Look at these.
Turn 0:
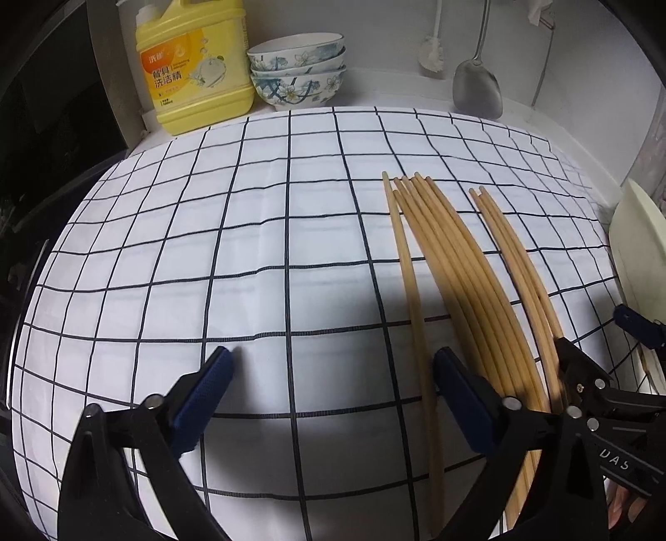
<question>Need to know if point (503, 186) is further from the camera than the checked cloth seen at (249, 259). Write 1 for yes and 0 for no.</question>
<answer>1</answer>
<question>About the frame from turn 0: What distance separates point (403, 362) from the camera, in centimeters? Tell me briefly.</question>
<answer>I'd say 11.3 centimetres.</answer>
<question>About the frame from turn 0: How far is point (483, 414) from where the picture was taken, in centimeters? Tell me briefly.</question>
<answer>Approximately 6.3 centimetres.</answer>
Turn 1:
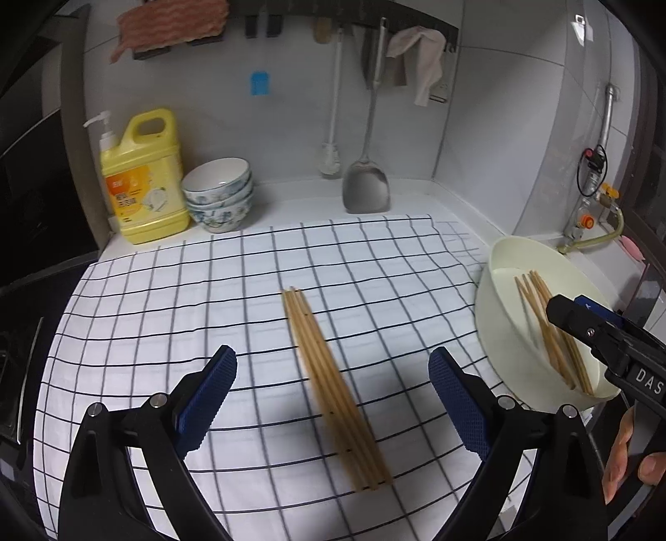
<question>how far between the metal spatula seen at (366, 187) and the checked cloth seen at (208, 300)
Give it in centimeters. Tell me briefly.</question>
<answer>approx 31.6 centimetres</answer>
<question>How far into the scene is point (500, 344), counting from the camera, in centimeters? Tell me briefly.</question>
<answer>Estimated at 22.3 centimetres.</answer>
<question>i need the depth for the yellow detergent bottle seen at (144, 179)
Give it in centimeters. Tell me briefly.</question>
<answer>Roughly 28.9 centimetres.</answer>
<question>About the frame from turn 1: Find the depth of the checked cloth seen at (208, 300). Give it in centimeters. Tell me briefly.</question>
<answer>28.7 centimetres or so.</answer>
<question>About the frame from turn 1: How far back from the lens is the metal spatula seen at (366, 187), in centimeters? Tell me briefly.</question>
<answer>About 42.8 centimetres from the camera.</answer>
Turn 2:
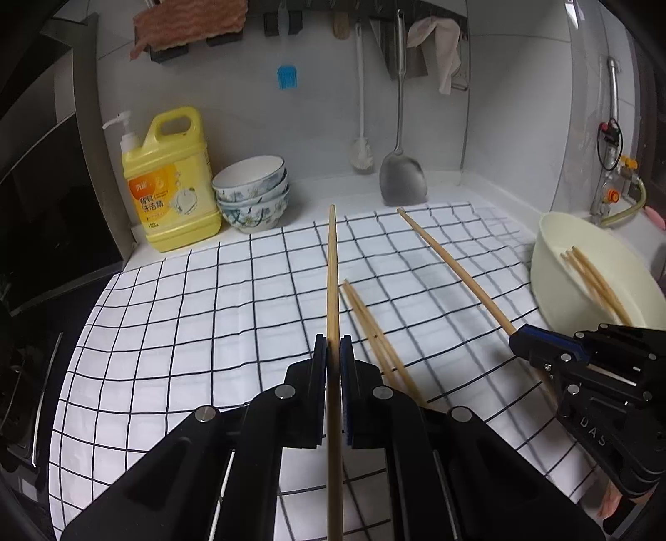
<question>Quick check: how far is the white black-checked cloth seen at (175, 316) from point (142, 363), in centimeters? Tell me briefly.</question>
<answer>It's about 7.0 centimetres.</answer>
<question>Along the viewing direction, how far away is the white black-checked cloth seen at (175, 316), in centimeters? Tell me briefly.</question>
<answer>Close to 25.2 centimetres.</answer>
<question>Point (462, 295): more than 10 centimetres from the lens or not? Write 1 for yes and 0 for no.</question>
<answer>1</answer>
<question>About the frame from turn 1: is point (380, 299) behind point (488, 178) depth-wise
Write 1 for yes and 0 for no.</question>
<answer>0</answer>
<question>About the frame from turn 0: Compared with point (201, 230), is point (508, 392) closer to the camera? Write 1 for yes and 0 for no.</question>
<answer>1</answer>
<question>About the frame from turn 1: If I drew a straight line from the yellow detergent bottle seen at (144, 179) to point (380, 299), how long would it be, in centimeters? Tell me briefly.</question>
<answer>It's about 39.0 centimetres.</answer>
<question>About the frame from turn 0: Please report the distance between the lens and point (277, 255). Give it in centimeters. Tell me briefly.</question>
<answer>It's roughly 14.6 centimetres from the lens.</answer>
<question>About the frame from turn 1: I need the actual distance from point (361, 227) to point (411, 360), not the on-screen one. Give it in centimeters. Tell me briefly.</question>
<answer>~23.1 centimetres</answer>
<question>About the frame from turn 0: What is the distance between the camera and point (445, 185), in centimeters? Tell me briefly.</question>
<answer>Close to 18.6 centimetres.</answer>
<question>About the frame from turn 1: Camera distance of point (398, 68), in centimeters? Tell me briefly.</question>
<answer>Around 33.6 centimetres.</answer>
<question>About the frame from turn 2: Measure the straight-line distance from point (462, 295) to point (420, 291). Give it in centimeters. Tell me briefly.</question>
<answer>It's about 5.1 centimetres.</answer>
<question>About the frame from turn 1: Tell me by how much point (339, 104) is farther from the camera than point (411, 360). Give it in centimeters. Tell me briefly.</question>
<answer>Point (339, 104) is farther by 13.5 centimetres.</answer>
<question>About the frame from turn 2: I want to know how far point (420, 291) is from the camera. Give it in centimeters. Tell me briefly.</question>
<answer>Somewhere near 27.3 centimetres.</answer>
